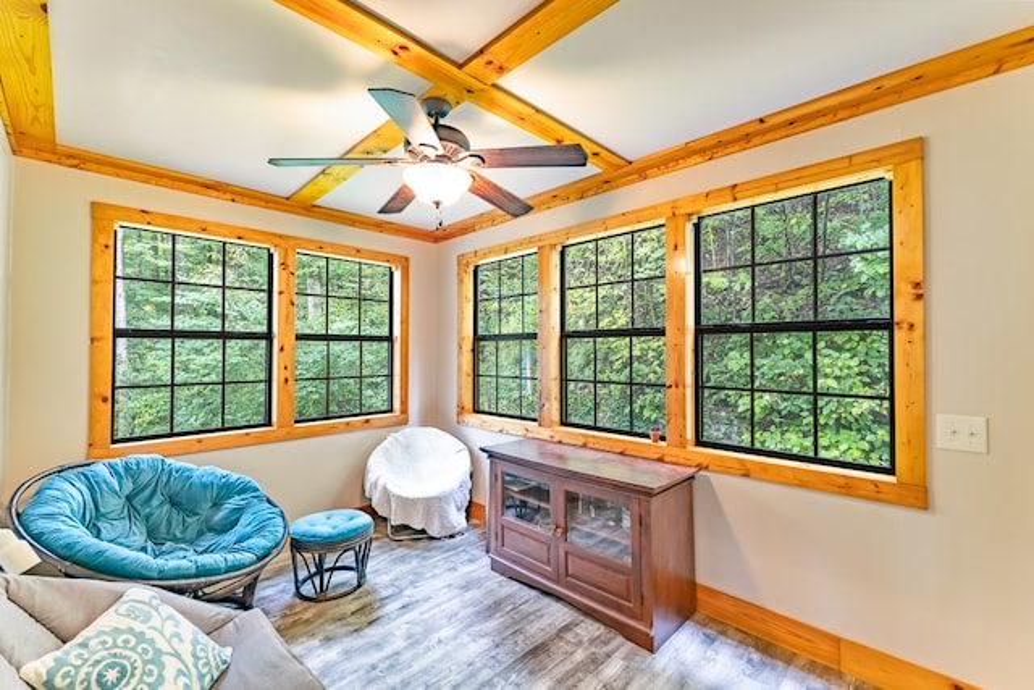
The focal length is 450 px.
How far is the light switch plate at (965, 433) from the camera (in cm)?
190.5
